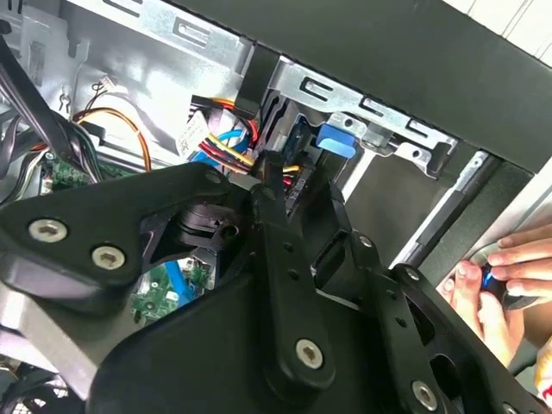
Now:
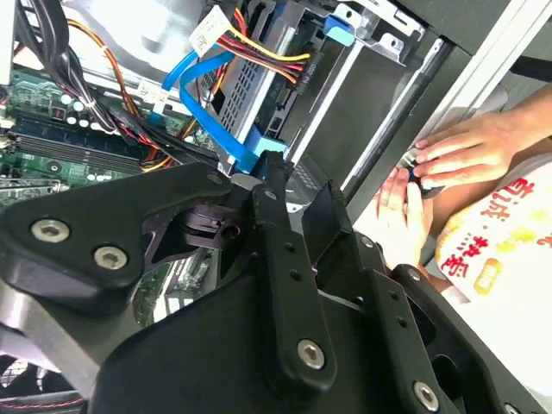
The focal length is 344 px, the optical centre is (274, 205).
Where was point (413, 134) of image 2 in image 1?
[449, 265]
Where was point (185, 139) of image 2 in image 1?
hidden
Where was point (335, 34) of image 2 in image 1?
[329, 146]
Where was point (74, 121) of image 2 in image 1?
hidden
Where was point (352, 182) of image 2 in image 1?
hidden
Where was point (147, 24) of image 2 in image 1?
[184, 109]
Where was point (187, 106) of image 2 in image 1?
hidden
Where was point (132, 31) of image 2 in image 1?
[169, 116]
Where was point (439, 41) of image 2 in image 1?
[480, 155]
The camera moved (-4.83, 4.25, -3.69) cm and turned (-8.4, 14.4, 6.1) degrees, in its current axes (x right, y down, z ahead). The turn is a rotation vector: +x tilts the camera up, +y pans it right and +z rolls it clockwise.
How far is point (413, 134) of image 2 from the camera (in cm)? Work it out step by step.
In image 1: (449, 265)
Lens distortion: small
Corrected for the turn = (449, 265) rotated by (8.4, -14.4, -6.1) degrees = (352, 198)
Parallax in y = 198 - 134 = 64 px
Pixels from centre = 198 - 205 = -7 px
Depth = (focal length * move down - pixels from centre * move ahead) / parallax = (344 * 4.25 - (-7) * (-3.69)) / 64 = (1462 - 25.83) / 64 = 1436.17 / 64 = 22.4 cm
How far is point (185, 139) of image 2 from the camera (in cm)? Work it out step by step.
In image 1: hidden, so can't triangulate
Depth by eye ~ 28.5 cm
